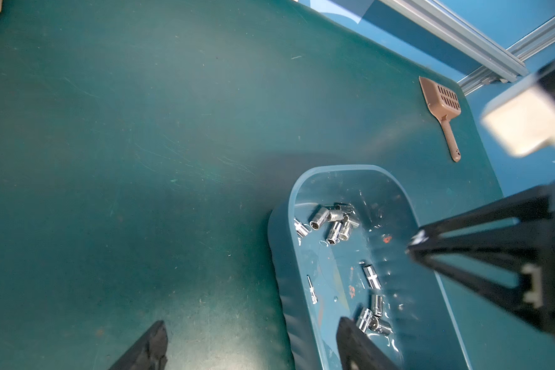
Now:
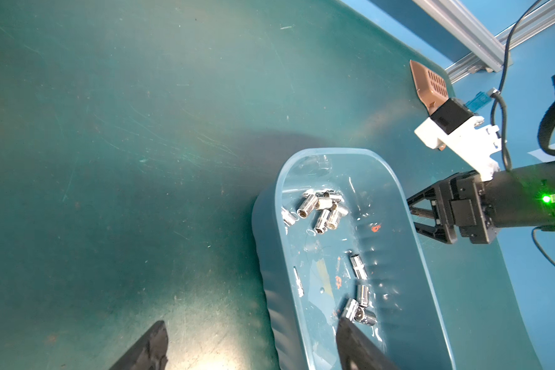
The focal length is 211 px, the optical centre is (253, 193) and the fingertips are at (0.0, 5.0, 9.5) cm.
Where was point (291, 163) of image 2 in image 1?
[303, 180]
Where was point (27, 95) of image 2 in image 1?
[85, 130]
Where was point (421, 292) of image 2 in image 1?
[435, 302]
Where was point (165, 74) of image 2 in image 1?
[191, 106]
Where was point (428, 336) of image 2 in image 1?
[444, 346]
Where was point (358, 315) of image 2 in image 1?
[373, 325]
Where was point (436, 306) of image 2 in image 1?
[451, 315]
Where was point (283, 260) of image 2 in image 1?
[297, 269]
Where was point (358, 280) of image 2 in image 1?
[371, 290]
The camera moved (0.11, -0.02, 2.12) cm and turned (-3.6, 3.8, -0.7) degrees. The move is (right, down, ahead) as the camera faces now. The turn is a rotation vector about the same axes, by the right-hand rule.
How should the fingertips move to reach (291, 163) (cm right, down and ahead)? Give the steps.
In image 1: (303, 180)
Lens distortion: small
Corrected for the turn = (303, 180) rotated by (3.6, -3.8, 0.7) degrees = (289, 167)
Parallax in y = 167 - 163 = 4 px, too small to triangulate
Depth ≈ 15.3 cm
Right of the camera ≈ 2.8 cm
Down from the camera ≈ -2.0 cm
Offset = (right, down, depth) - fingertips = (2.8, -2.0, 15.3) - (0.0, 5.0, 9.5) = (2.8, -7.0, 5.8) cm
Between the fingers? no
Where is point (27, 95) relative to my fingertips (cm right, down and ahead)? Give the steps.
In image 1: (85, 130)
Lens distortion: small
Corrected for the turn = (85, 130) rotated by (3.6, -3.8, 0.7) degrees = (58, 109)
Parallax in x = 58 - 27 = 31 px
Pixels from centre = 58 - 253 = -195 px
Depth = (focal length * move right - pixels from centre * move ahead) / parallax = (211 * 0.11 - (-195) * 2.12) / 31 = (23.21 - (-413.4)) / 31 = 436.61 / 31 = 14.1 cm
Right of the camera ≈ -15.1 cm
Down from the camera ≈ -6.2 cm
Offset = (right, down, depth) - fingertips = (-15.1, -6.2, 14.1) - (0.0, 5.0, 9.5) = (-15.1, -11.2, 4.6) cm
Between the fingers? no
